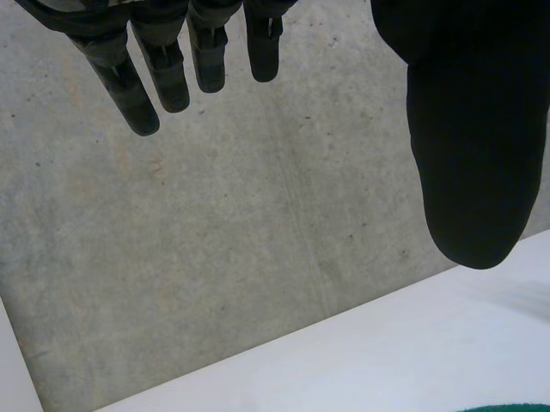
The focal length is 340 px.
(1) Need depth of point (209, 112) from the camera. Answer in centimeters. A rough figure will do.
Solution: approx. 67 centimeters
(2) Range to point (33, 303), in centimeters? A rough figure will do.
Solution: approx. 61 centimeters
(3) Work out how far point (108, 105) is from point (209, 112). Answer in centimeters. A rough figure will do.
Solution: approx. 19 centimeters
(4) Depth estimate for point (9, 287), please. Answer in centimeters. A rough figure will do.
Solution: approx. 60 centimeters
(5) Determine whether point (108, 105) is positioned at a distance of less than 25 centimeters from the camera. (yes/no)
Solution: no
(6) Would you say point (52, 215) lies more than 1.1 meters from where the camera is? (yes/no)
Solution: no
